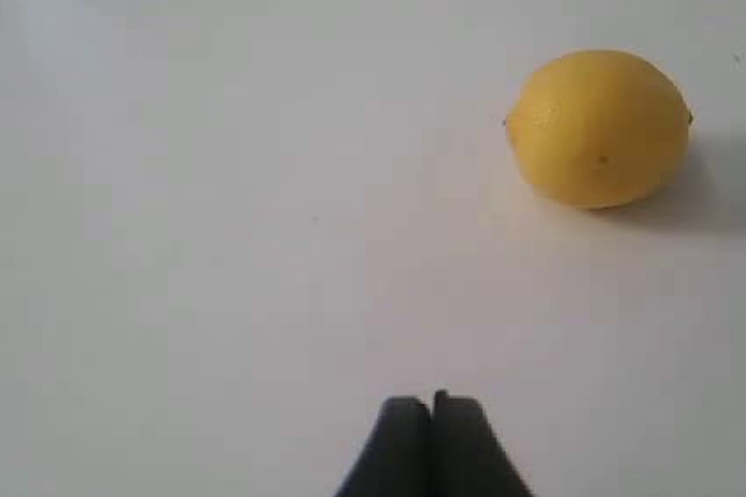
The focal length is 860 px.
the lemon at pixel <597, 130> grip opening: 0.060 meters
